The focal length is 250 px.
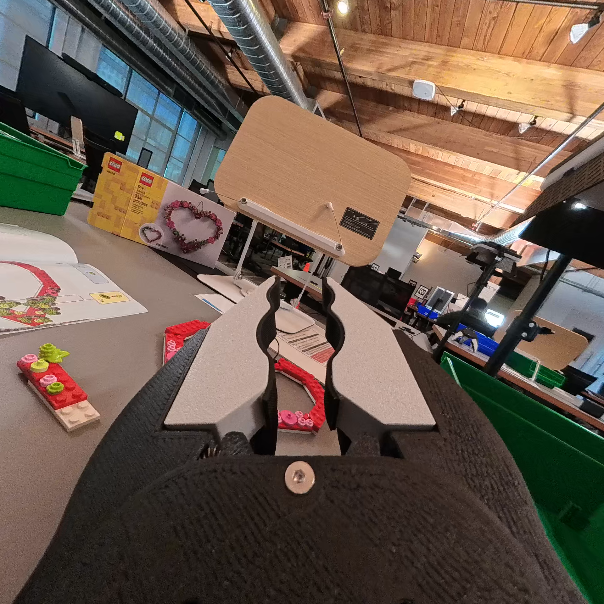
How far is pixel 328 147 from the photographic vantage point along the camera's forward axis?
1.604ft

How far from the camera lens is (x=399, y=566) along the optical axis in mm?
40

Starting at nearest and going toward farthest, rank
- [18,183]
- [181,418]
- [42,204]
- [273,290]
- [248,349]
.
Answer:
[181,418] → [248,349] → [273,290] → [18,183] → [42,204]

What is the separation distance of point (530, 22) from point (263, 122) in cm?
340.7

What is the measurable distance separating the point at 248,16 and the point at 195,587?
12.671 feet

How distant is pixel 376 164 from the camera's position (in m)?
0.493

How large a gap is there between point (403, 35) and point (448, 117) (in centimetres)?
139.1

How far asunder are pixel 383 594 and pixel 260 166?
54.1 cm

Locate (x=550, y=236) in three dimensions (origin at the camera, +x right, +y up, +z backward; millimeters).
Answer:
(404, 107, -413)

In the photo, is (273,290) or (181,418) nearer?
(181,418)

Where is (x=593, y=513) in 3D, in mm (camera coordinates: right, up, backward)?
(308, -223, -268)

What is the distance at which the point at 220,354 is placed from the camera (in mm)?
84

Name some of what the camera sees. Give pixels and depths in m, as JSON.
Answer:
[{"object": "wooden book stand", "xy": [310, 183], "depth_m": 0.484}, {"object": "separate red strip", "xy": [52, 380], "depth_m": 0.156}, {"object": "open instruction booklet", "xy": [49, 294], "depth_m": 0.242}, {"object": "yellow Lego box", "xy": [131, 202], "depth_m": 0.492}]

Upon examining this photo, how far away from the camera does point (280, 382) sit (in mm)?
286

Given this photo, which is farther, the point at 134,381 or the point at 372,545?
the point at 134,381

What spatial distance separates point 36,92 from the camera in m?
4.063

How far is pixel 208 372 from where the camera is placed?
7.8 cm

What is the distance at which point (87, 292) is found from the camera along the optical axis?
0.889 feet
